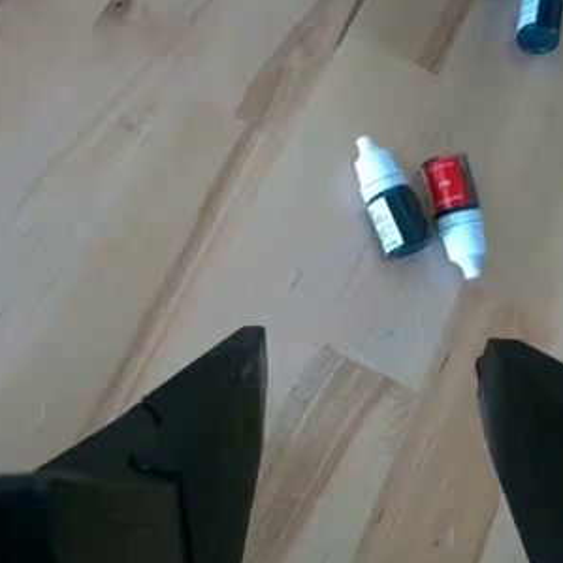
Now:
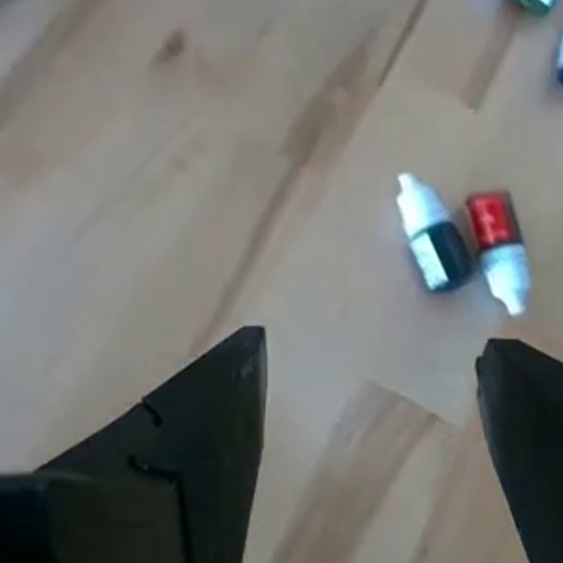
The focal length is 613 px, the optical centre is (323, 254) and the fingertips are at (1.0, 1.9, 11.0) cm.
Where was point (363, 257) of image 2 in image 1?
[319, 222]
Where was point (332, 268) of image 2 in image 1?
[288, 234]
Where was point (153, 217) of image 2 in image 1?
[100, 182]
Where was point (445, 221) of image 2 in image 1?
[402, 185]
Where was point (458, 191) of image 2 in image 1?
[415, 154]
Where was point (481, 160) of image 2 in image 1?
[438, 124]
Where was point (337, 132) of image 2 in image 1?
[294, 95]
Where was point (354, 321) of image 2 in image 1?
[310, 286]
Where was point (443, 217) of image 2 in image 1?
[400, 181]
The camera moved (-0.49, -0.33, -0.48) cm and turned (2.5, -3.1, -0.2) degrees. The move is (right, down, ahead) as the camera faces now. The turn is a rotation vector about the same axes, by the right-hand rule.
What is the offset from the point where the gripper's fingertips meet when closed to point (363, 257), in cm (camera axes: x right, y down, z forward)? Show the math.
Same point in image 1: (319, 222)
Lens distortion: small
Corrected for the turn = (319, 222) rotated by (-2.5, 3.1, 0.2) degrees = (352, 249)
Shift in x = 352 - 363 = -11 px
Pixels from centre = 352 - 323 = 29 px
Depth = (focal length * move right - pixels from centre * move ahead) / shift = (613 * (-0.49) - 29 * (-0.48)) / (-11) = (-300.37 - (-13.92)) / (-11) = -286.45 / (-11) = 26.0 cm
Right of the camera = (x - centre x) * depth / focal length = (363 - 323) * 26.0 / 613 = 1.7 cm
Down from the camera = (y - centre y) * depth / focal length = (257 - 254) * 26.0 / 613 = 0.1 cm
Offset = (right, down, depth) - fingertips = (1.7, 0.1, 26.0) - (1.0, 1.9, 11.0) = (0.7, -1.8, 15.0) cm
Would closing now pinch that exact spot? no
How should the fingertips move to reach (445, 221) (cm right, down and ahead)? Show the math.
Same point in image 1: (402, 185)
Lens distortion: small
Corrected for the turn = (402, 185) rotated by (-2.5, 3.1, 0.2) degrees = (436, 212)
Shift in x = 436 - 445 = -9 px, too small to triangulate
Estimated depth ~ 25.0 cm
Right of the camera = (x - centre x) * depth / focal length = (445 - 323) * 25.0 / 613 = 5.0 cm
Down from the camera = (y - centre y) * depth / focal length = (221 - 254) * 25.0 / 613 = -1.3 cm
Offset = (right, down, depth) - fingertips = (5.0, -1.3, 25.0) - (1.0, 1.9, 11.0) = (4.0, -3.2, 14.0) cm
Would closing now pinch that exact spot? no
